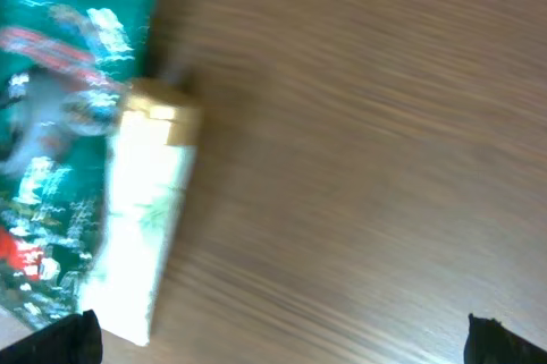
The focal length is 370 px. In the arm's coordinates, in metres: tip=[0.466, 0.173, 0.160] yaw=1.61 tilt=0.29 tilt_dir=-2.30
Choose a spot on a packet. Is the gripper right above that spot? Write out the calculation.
Packet: pixel (64, 47)
Where the gripper would land: (326, 201)
Error right in the picture ≈ -0.176 m
Error up in the picture ≈ 0.102 m
Picture right, in the arm's axes = (cos(yaw), sin(yaw)) = (cos(1.61), sin(1.61)) = (-0.039, 0.999)
Picture up, in the arm's axes = (-sin(yaw), cos(yaw)) = (-0.999, -0.039)
Move = error right × picture right + error up × picture up = -0.176 × (-0.039, 0.999) + 0.102 × (-0.999, -0.039) = (-0.095, -0.180) m
Goal = tip + move = (0.466, 0.173) + (-0.095, -0.180) = (0.371, -0.007) m
Length of the move = √((-0.095)² + (-0.180)²) = 0.204 m
Lined up (within 0.02 m)? 0.204 ≥ 0.02, so no
